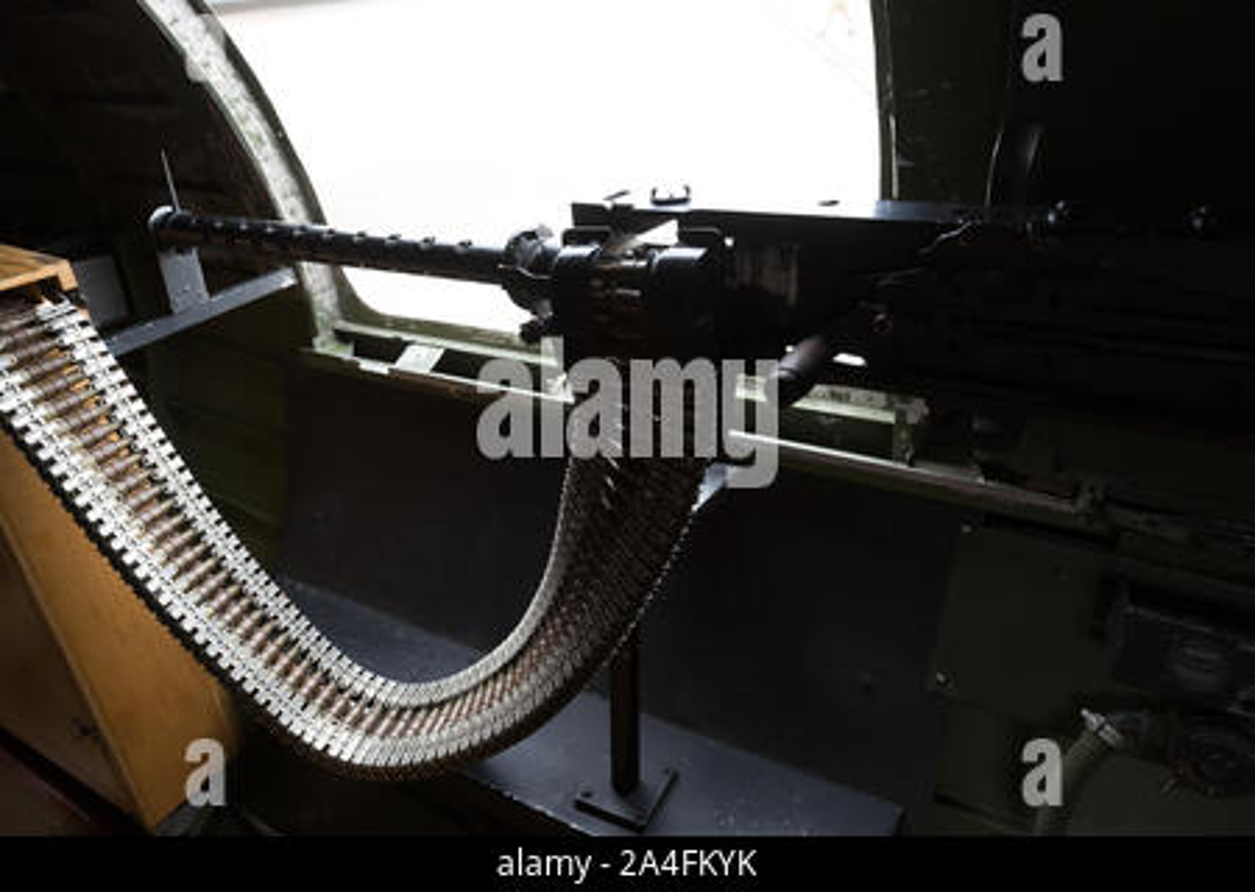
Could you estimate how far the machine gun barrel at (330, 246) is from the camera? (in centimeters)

Somewhere near 172.4 cm.

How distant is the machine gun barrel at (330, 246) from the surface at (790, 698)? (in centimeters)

It comes to 117.3 cm.

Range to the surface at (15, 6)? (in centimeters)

Its depth is about 244.5 cm.

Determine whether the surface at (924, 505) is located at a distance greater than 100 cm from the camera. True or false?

True.

